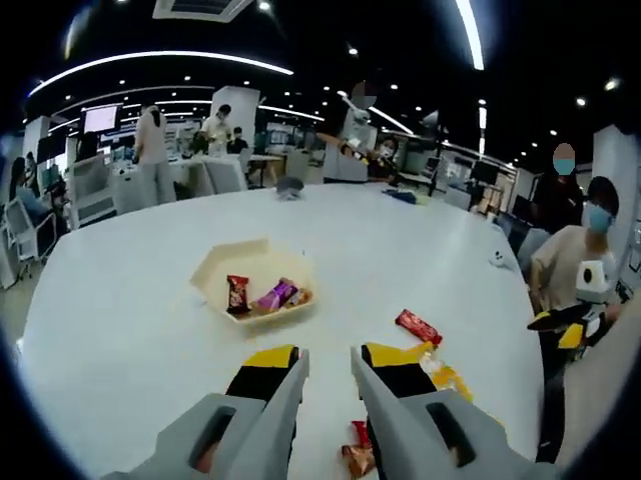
the surface at (x=231, y=215) farther than the surface at (x=230, y=359) by:
405 mm
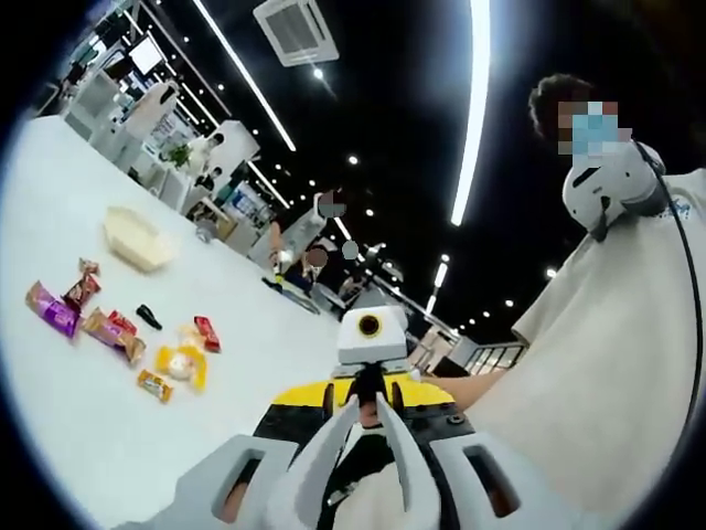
the surface at (x=291, y=310) farther than the surface at (x=201, y=419) by:
882 mm
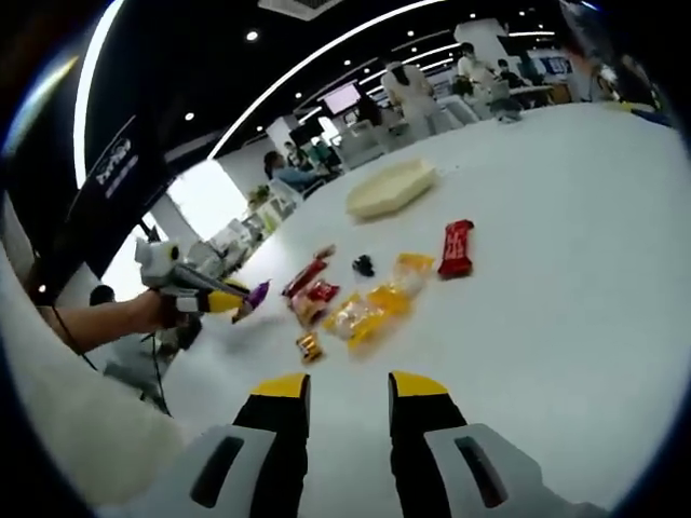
the surface at (x=436, y=127) farther than the surface at (x=424, y=248) by:
1533 mm
